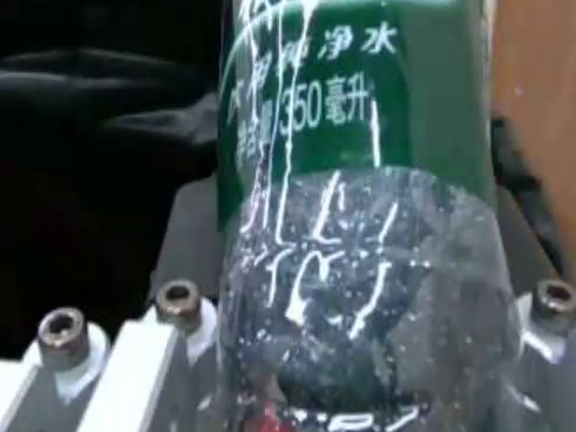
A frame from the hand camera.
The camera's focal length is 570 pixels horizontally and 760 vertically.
Check whether the distance from the camera to the surface at (127, 6) is below 15 cm.
no

which is nearer, the surface at (198, 120) or the surface at (539, 55)
the surface at (198, 120)

What is the depth value of the surface at (532, 52) in cm?
about 50 cm

Depth comparison between the surface at (178, 149) and the surface at (517, 65): which is farther?
the surface at (517, 65)

